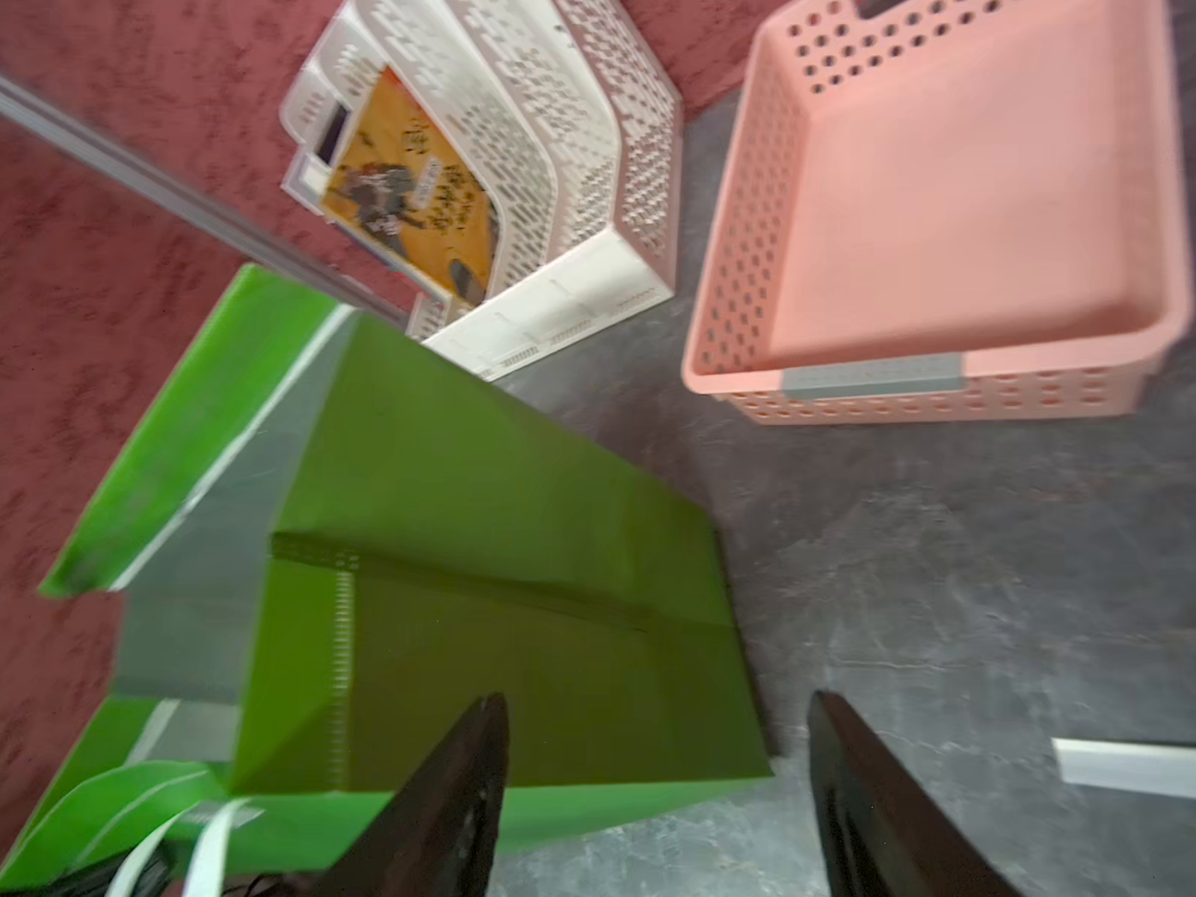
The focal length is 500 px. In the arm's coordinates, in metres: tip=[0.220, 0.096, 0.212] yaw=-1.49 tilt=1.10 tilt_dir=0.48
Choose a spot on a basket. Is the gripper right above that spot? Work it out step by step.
Basket: at (950, 266)
Spot straight below the gripper: (914, 733)
Gap right in the image ≈ 0.074 m
Gap up in the image ≈ 0.234 m
Image right, in the arm's axes = (cos(yaw), sin(yaw)) = (cos(-1.49), sin(-1.49)) = (0.081, -0.997)
Image up, in the arm's axes = (-sin(yaw), cos(yaw)) = (0.997, 0.081)
Move = gap right * image right + gap up * image up = 0.074 * (0.081, -0.997) + 0.234 * (0.997, 0.081) = (0.239, -0.055) m
Goal = tip + move = (0.220, 0.096) + (0.239, -0.055) = (0.459, 0.041) m
Length of the move = sqrt(0.239^2 + (-0.055)^2) = 0.245 m
Lined up (within 0.02 m)? 0.245 >= 0.02, so no
